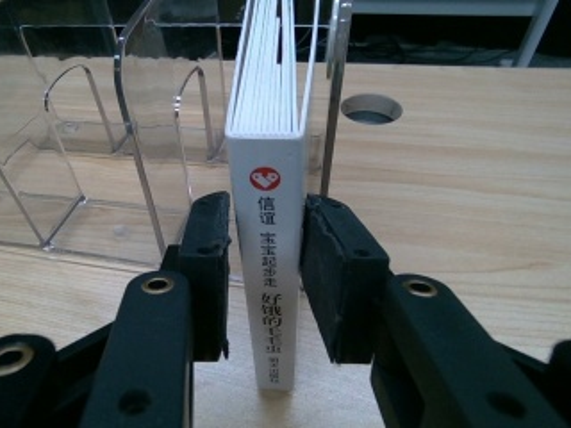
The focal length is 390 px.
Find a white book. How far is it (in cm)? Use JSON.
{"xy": [273, 286], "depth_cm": 10.8}
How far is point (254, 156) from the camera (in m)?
0.079
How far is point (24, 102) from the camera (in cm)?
20.3
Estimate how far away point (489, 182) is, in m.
0.251
